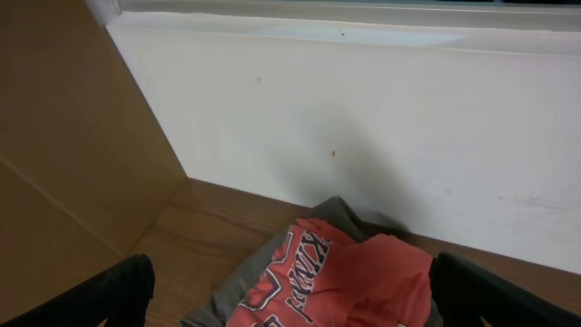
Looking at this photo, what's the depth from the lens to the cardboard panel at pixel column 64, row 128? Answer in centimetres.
~40.9 centimeters

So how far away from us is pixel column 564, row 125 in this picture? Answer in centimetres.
~31.4 centimeters

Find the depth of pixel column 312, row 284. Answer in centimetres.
~36.7 centimeters

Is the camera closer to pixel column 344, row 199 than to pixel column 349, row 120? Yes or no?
No

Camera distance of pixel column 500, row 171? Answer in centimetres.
~38.2 centimeters

